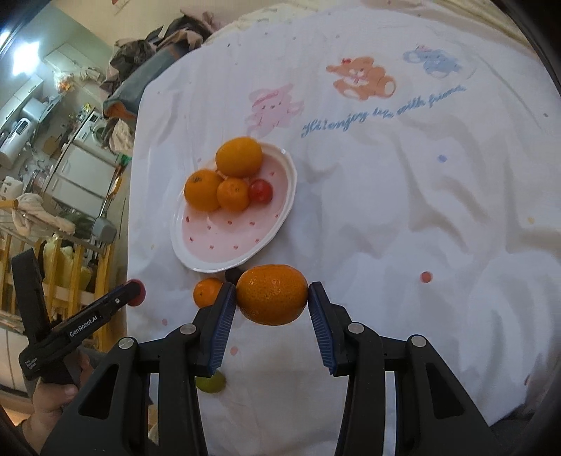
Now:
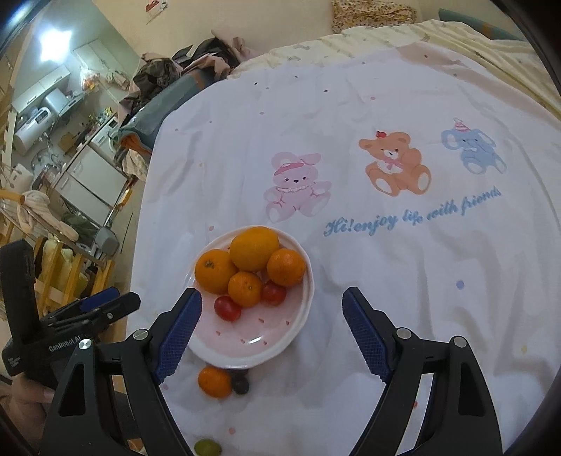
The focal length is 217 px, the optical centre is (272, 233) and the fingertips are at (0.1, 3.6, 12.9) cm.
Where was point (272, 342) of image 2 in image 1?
[262, 237]
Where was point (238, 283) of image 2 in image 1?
[225, 186]
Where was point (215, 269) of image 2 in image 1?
[203, 182]
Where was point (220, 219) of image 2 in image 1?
[206, 151]
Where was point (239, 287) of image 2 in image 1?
[226, 189]
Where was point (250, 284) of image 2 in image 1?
[237, 186]
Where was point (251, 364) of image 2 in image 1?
[243, 259]
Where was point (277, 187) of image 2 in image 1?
[256, 114]
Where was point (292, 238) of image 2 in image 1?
[273, 144]
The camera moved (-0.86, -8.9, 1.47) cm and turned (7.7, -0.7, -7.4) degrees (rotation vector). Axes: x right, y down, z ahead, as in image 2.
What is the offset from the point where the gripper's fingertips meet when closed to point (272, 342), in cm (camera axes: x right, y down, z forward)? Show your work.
In image 1: (262, 237)
Lens distortion: too large to triangulate
Estimated depth ≈ 22.4 cm
Right of the camera ≈ 0.0 cm
Down from the camera ≈ 12.4 cm
From the fingertips = (right, down, depth) − fingertips = (0.0, 12.4, 22.4) − (0.1, 3.6, 12.9) = (-0.1, 8.8, 9.5) cm
Would the fingertips close on that exact spot? no
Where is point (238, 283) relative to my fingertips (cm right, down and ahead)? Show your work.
In image 1: (225, 186)
Lens distortion: small
Without the rotation = (225, 186) rotated by (-7.7, 0.7, 7.4) degrees = (233, 211)
Parallax in y = 211 − 283 = -72 px
Pixels from centre = 211 − 233 = -22 px
Depth = (focal length × move down − pixels from centre × move ahead) ÷ parallax = (217 × (-8.9) − (-22) × 1.47) ÷ (-72) = (-1931.3 − (-32.34)) ÷ (-72) = -1898.96 ÷ (-72) = 26.4 cm
Right of the camera = (x − centre x) × depth ÷ focal length = (238 − 272) × 26.4 ÷ 217 = -4.1 cm
Down from the camera = (y − centre y) × depth ÷ focal length = (283 − 233) × 26.4 ÷ 217 = 6.1 cm
From the fingertips = (right, down, depth) − fingertips = (-4.1, 6.1, 26.4) − (0.1, 3.6, 12.9) = (-4.2, 2.5, 13.5) cm
Would the fingertips close on that exact spot? no
